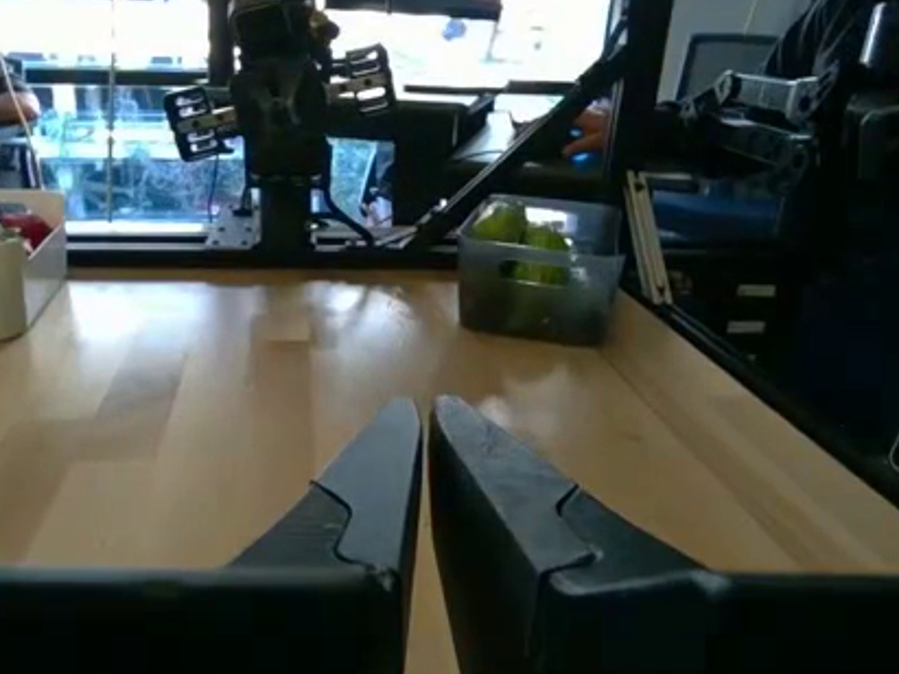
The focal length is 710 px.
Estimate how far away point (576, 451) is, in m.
0.450
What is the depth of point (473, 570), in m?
0.075
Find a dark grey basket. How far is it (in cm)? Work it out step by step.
Position in the image: (554, 314)
Opposite edges: (459, 261), (620, 278)
Span in the image = sqrt((620 - 459)^2 + (278 - 261)^2) = 162 px
Real span: about 13.2 cm
Distance from the camera = focal length * real span / span in the image = 710 * 13.2 / 162 = 57.9 cm
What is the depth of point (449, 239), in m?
0.808
